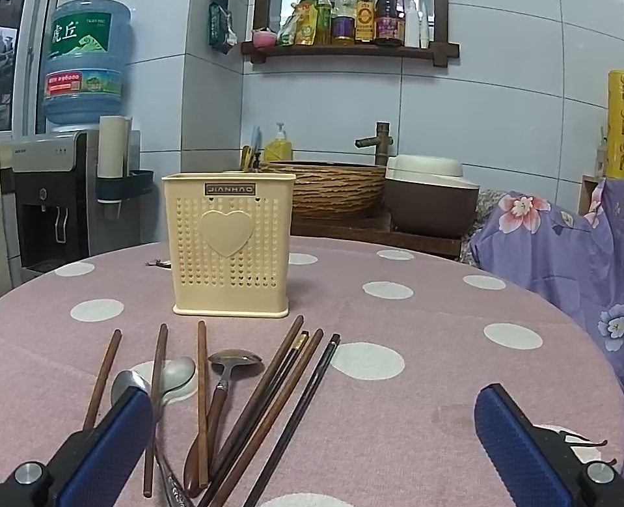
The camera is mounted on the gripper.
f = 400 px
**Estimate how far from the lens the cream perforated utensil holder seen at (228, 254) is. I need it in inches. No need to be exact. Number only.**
16

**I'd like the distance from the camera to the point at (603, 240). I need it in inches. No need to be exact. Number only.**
33

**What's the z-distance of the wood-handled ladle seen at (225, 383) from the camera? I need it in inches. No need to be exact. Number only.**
11

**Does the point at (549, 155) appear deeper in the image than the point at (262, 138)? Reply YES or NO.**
NO

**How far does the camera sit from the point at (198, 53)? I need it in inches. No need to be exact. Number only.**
43

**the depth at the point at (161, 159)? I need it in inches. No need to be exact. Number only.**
44

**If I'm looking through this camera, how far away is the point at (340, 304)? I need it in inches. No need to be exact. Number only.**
19

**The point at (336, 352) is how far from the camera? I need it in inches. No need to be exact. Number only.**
14

